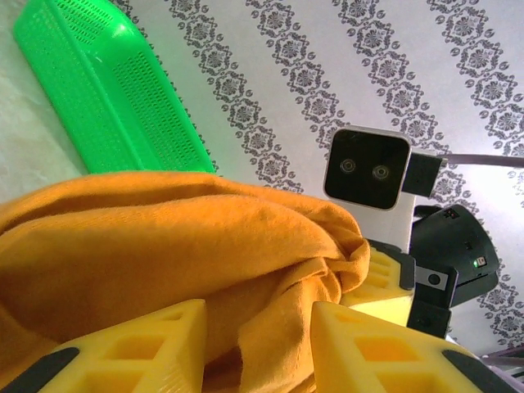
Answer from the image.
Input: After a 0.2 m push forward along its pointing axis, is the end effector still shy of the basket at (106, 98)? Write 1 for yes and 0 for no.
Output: 1
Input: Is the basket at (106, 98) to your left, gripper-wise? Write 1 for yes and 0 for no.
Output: 1
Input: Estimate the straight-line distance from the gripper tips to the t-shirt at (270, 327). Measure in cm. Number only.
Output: 0.5
